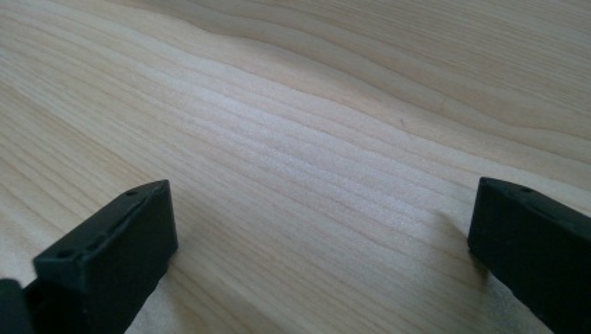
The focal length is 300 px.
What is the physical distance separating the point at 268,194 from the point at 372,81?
0.216 ft

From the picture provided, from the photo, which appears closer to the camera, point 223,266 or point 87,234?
point 87,234

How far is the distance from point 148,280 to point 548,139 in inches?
5.65

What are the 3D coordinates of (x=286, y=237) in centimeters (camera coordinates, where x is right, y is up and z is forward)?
(-0.3, -2.3, 9.8)

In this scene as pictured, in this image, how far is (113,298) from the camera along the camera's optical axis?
0.193 feet

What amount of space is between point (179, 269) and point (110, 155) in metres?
0.05

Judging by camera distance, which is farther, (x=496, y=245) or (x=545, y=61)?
(x=545, y=61)

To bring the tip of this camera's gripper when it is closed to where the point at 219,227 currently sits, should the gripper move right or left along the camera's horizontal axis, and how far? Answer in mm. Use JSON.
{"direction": "left", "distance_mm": 34}

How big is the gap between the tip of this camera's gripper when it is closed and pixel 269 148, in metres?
0.02

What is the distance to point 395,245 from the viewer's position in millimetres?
97

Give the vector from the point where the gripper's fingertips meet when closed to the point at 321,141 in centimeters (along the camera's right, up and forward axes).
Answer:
(0.1, 1.6, 0.2)

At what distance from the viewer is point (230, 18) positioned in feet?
0.47

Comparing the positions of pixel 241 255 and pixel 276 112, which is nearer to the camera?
pixel 241 255

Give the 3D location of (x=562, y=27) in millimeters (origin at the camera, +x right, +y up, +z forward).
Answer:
(127, 66, 143)

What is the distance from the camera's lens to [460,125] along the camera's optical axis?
11.8 cm

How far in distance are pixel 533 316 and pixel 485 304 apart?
13mm

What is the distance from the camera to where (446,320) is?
8.7 cm

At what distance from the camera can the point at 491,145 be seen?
4.48 inches

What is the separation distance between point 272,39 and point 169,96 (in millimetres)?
53

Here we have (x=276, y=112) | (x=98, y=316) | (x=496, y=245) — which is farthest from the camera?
(x=276, y=112)

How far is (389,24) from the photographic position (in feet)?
0.47

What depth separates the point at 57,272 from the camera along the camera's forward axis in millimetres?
51

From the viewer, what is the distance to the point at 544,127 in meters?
0.12

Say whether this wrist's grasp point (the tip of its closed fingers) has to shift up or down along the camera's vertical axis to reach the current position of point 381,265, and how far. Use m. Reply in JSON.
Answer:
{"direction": "down", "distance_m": 0.024}

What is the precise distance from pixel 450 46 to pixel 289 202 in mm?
105

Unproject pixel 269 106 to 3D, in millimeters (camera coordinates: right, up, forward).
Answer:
(-10, 24, 121)

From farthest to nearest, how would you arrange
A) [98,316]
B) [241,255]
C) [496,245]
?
1. [241,255]
2. [496,245]
3. [98,316]
